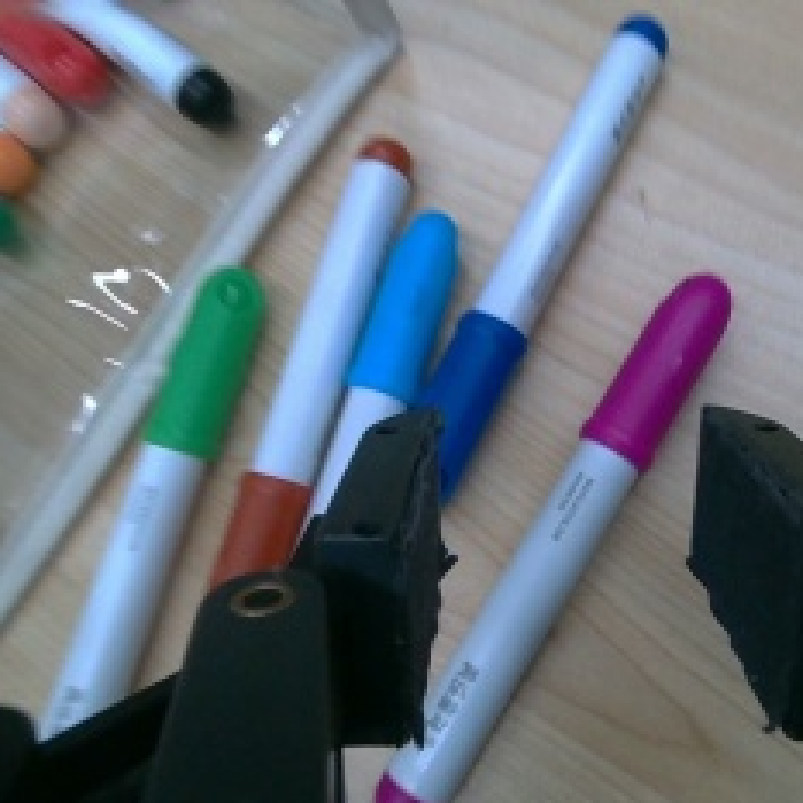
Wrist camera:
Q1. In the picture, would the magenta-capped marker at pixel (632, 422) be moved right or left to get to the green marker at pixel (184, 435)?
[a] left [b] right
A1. a

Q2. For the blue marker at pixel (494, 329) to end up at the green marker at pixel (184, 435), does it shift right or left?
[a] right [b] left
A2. b

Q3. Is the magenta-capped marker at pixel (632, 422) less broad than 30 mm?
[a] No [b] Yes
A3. b

